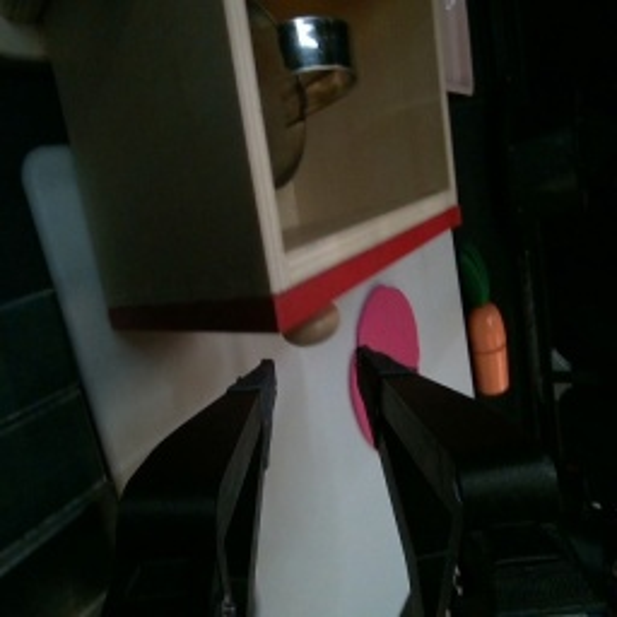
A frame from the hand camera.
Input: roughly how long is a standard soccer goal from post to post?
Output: A full-size soccer goal is about 7.32 m wide between the posts.
Input: How far is the surface at [179, 369] from me, looking through this camera?
Output: Approximately 6.3 in.
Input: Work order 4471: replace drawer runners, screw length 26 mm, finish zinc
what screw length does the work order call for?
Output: The work order calls for 26 mm screws.
Input: Looking at this photo, what's the depth of the spot at [321, 39]?
Output: Maybe 4.4 in.
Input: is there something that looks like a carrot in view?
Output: Yes, on the right.
Input: What distance is the surface at [377, 321] from the camera at?
Output: It's about 10.5 in away.
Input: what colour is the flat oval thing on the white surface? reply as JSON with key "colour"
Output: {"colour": "pink"}
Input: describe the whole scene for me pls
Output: A wooden drawer or box with a painted front edge and a round knob sits over a white surface, with a shiny metal item inside it. A flat oval piece and a toy-like carrot are nearby. Two black gripper fingers reach in from the bottom, and the surroundings are dark.
